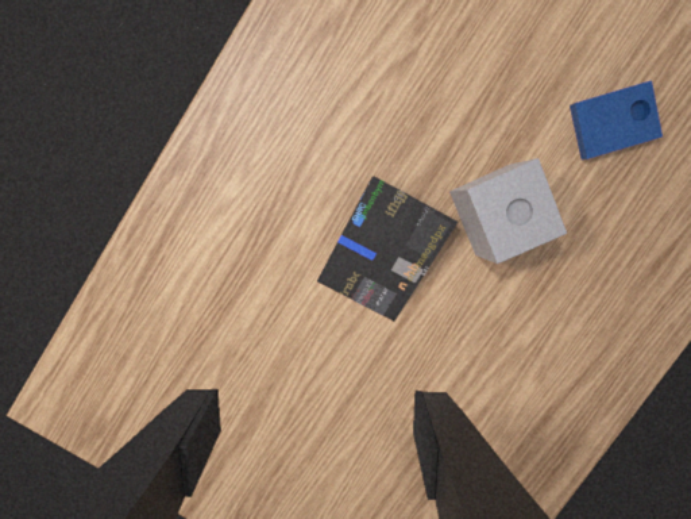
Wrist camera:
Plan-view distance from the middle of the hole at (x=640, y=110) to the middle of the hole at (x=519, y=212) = 0.17 m
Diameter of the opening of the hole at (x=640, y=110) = 0.02 m
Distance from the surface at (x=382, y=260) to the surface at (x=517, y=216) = 0.13 m
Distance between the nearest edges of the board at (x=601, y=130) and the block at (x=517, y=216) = 0.07 m
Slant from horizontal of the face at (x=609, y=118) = 0°
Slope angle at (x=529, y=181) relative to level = 0°
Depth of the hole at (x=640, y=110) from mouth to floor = 0.01 m
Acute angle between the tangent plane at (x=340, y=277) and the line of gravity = 76°
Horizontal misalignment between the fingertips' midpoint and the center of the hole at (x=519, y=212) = 0.18 m
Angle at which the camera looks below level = 83°
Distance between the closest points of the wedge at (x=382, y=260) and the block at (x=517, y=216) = 0.01 m
